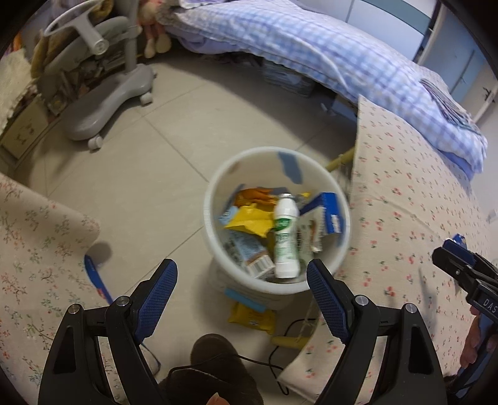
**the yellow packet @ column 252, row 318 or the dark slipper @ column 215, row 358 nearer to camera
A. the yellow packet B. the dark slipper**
B.

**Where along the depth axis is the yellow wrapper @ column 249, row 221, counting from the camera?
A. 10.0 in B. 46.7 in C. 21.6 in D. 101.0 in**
A.

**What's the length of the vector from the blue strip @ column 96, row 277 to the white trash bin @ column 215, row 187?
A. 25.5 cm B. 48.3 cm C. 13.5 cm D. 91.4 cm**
B.

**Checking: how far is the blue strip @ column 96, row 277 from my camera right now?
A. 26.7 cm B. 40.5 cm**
B.

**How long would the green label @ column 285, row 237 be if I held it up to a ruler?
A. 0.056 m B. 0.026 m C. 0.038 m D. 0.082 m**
A.

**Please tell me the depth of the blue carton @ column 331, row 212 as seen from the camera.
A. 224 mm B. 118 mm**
A.

